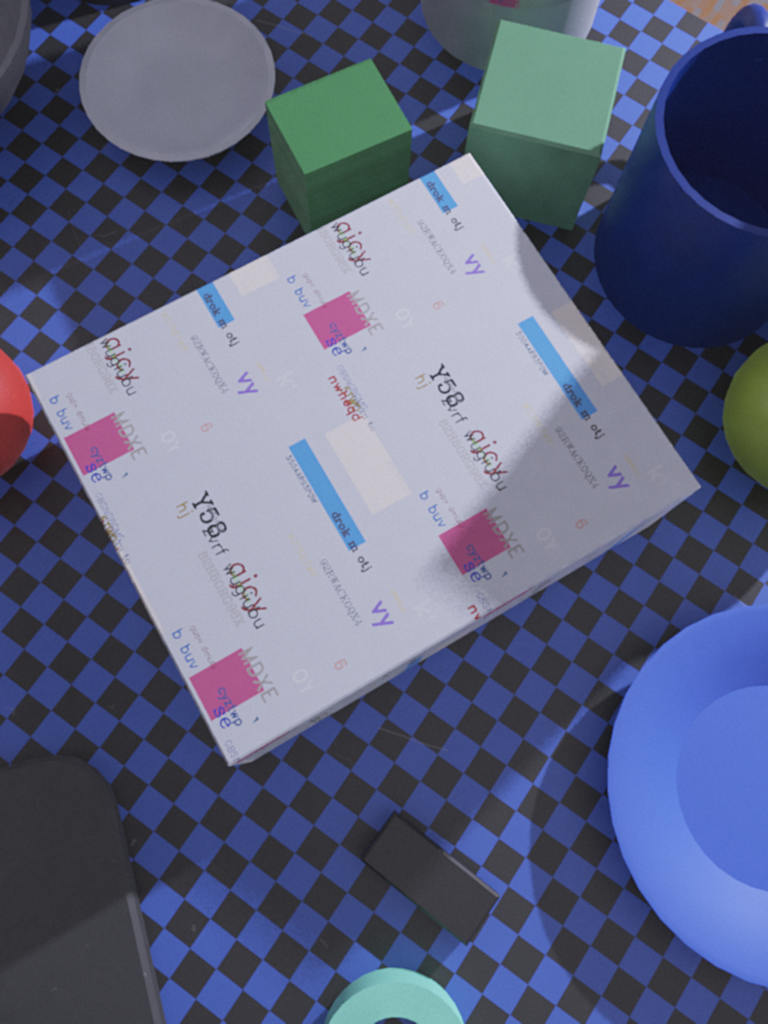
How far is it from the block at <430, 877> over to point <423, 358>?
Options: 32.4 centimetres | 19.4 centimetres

19.4 centimetres

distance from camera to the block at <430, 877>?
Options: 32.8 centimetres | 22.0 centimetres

32.8 centimetres

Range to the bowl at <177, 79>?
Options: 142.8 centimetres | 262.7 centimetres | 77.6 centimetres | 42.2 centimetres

42.2 centimetres

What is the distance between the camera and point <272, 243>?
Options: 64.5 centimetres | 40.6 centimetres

40.6 centimetres

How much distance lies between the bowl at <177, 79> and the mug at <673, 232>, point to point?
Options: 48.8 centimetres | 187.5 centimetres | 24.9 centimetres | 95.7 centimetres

24.9 centimetres

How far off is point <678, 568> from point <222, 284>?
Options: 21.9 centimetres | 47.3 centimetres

21.9 centimetres

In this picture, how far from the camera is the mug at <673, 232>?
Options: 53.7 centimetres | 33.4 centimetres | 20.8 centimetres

33.4 centimetres

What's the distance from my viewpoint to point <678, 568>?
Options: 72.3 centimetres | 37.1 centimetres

37.1 centimetres

